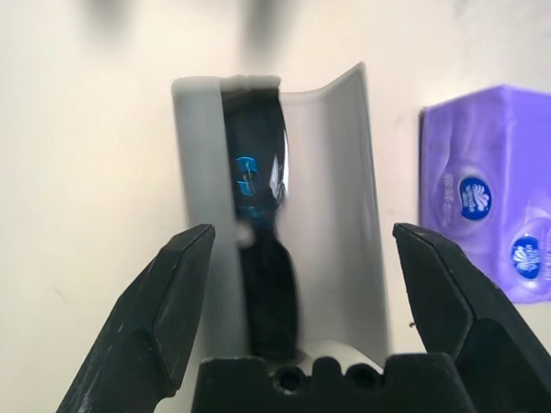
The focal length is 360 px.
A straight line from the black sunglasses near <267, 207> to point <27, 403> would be 14.8 cm long.
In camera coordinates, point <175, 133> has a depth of 18.8 cm.
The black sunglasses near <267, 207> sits 18.1 cm from the camera.
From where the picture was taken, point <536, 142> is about 19.4 cm away.
